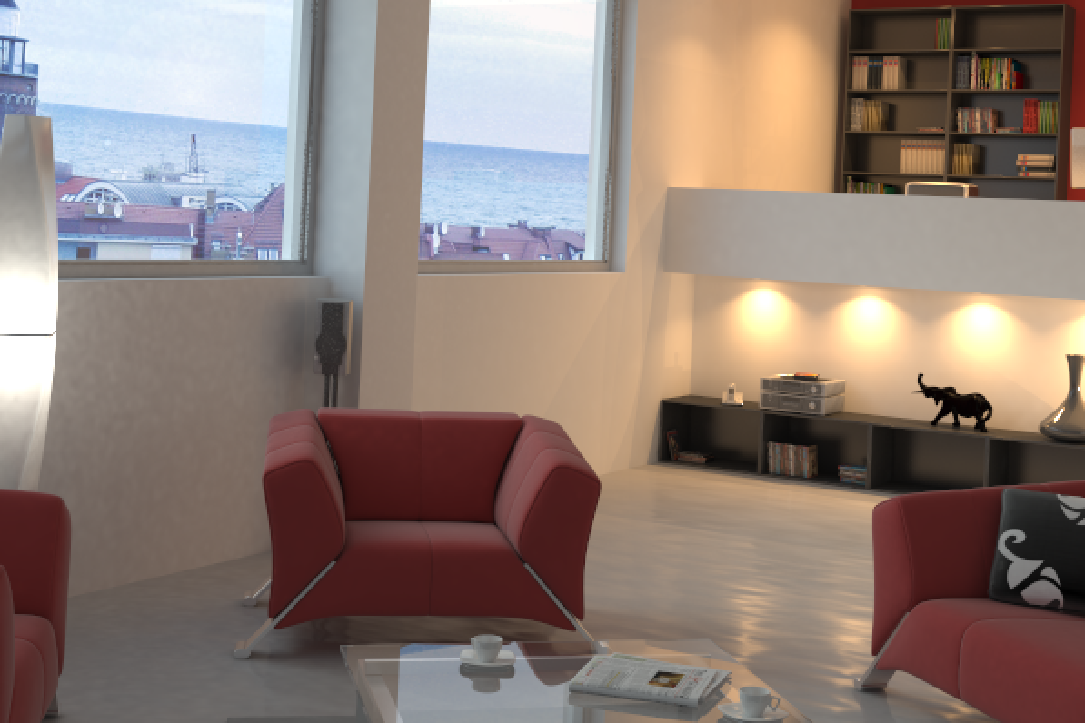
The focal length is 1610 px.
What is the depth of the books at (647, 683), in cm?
427.3
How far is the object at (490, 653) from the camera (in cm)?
441.4
